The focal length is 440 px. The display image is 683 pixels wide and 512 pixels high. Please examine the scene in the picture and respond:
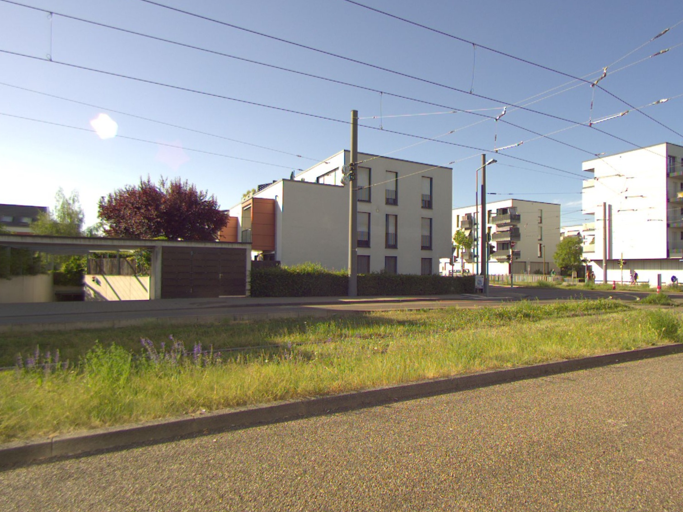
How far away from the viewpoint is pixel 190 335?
9313 mm

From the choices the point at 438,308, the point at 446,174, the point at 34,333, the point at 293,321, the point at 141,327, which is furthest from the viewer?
the point at 446,174

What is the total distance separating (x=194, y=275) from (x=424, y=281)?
1354 centimetres

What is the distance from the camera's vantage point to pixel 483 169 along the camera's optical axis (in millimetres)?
33534

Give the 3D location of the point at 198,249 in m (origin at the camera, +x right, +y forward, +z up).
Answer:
(-6.72, 21.24, 0.27)

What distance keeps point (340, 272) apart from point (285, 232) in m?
4.68

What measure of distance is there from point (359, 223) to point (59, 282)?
25575 mm

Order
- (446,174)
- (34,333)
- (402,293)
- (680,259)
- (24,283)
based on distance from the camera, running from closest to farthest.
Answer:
1. (34,333)
2. (402,293)
3. (24,283)
4. (446,174)
5. (680,259)

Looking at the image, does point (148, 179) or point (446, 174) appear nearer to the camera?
point (148, 179)

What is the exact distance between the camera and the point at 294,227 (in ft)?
89.7

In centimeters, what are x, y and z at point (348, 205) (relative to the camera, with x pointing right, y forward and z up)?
(37, 2464, 272)

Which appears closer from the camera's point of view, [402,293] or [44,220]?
[402,293]

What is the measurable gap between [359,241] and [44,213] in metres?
43.0

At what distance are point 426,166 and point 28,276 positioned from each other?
88.0 feet

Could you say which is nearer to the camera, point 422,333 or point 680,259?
point 422,333

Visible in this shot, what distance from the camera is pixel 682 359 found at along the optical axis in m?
6.73

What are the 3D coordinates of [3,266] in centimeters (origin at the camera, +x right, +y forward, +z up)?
(-1633, 2231, -47)

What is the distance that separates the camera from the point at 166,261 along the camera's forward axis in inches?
813

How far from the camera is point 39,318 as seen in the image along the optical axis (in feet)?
40.1

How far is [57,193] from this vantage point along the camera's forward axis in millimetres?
53015

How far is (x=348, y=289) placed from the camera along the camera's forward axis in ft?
80.3

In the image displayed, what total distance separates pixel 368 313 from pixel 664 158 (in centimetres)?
5500

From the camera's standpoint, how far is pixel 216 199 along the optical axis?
2894 centimetres
